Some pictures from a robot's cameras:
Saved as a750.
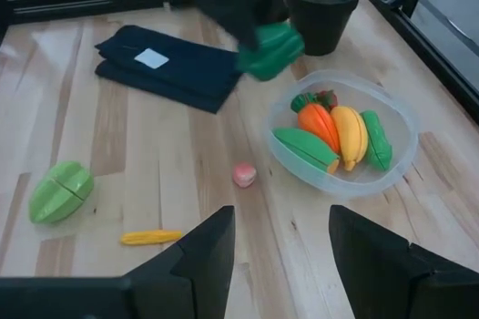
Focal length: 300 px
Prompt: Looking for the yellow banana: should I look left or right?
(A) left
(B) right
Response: B

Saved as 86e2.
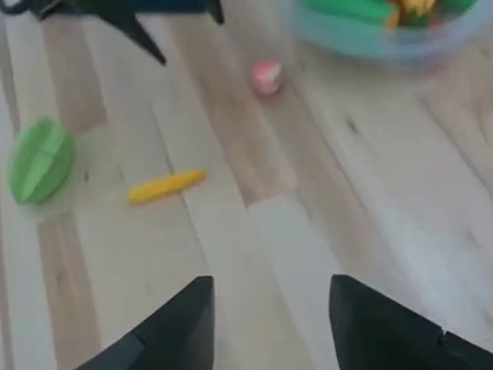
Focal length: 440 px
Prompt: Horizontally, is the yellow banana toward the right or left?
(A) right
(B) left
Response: B

